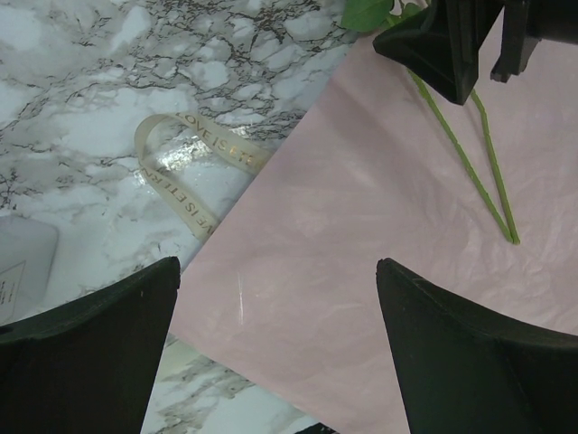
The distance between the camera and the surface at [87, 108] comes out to 28.8 cm.
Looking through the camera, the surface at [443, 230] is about 34.8 cm away.
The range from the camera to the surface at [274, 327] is 33.6 cm.
